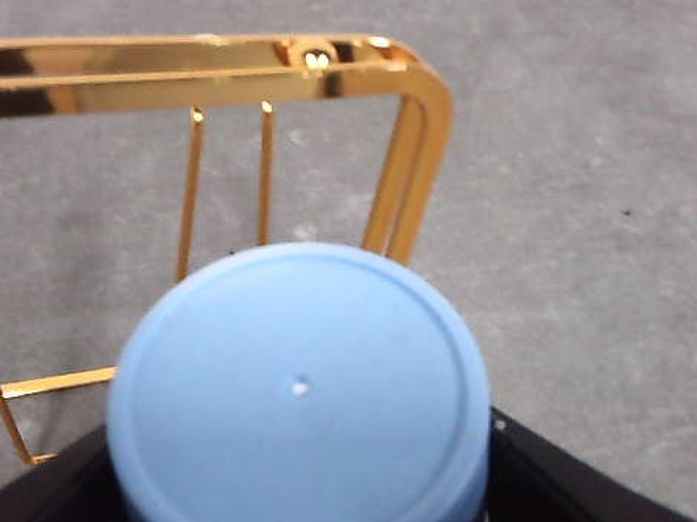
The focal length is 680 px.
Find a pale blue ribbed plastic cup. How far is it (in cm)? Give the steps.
Position in the image: (299, 404)
Edges: (109, 447), (485, 447)
Span in pixels = 485 - 109 = 376 px
Real span: about 5.2 cm
Distance = focal length * real span / span in pixels = 680 * 5.2 / 376 = 9.4 cm
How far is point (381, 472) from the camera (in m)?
0.091
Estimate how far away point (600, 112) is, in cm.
47.5
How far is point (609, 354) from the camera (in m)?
0.332
